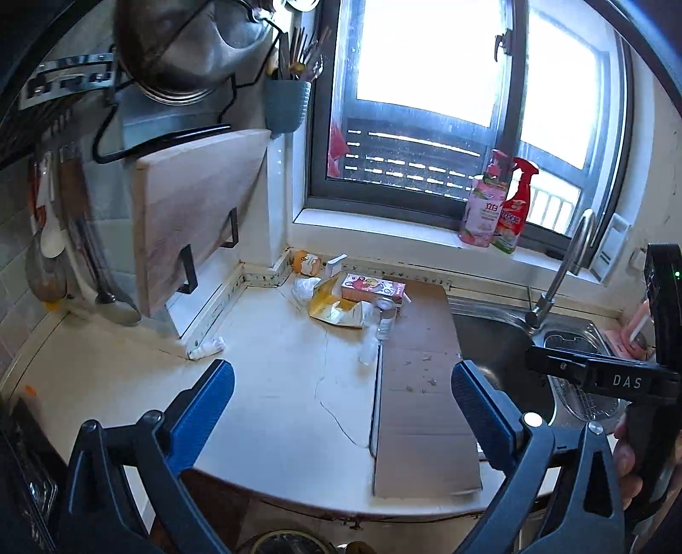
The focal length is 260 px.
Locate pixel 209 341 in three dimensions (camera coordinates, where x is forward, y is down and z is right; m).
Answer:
(0.440, 0.096, -0.241)

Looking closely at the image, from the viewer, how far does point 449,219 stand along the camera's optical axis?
2.286ft

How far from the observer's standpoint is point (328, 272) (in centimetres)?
52.2

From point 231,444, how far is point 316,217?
0.57 meters

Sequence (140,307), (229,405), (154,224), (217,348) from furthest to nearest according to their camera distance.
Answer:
(217,348)
(229,405)
(140,307)
(154,224)

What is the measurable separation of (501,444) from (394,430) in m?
0.33

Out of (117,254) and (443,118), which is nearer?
(117,254)

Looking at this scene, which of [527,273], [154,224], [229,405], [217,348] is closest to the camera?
[154,224]

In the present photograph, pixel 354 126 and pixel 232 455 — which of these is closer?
pixel 232 455

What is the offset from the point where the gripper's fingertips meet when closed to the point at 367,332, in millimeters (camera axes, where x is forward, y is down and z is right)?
(388, 51, 56)

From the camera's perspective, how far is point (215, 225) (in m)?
0.39

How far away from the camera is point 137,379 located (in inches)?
14.36

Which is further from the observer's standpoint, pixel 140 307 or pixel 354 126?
pixel 354 126

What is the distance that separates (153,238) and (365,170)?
2.045ft

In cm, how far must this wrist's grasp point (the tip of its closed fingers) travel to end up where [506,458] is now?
9.2

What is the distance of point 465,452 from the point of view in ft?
1.02

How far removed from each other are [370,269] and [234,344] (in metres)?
0.39

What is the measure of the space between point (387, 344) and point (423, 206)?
1.475 ft

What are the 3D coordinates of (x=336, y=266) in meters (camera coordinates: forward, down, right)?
(0.531, -0.046, -0.005)

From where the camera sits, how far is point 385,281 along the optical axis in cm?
59.1

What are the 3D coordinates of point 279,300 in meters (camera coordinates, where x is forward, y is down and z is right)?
(0.582, 0.025, -0.133)

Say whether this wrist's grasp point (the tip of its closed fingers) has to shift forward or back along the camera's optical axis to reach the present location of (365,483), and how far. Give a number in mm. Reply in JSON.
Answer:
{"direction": "forward", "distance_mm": 159}

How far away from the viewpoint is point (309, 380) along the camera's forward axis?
1.393 ft

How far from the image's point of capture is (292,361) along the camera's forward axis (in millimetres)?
454

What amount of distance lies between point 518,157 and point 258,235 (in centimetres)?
70.5

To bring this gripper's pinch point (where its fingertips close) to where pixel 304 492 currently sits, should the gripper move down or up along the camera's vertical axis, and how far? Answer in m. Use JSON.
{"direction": "down", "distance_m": 0.237}

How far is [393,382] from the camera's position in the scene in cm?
42.0
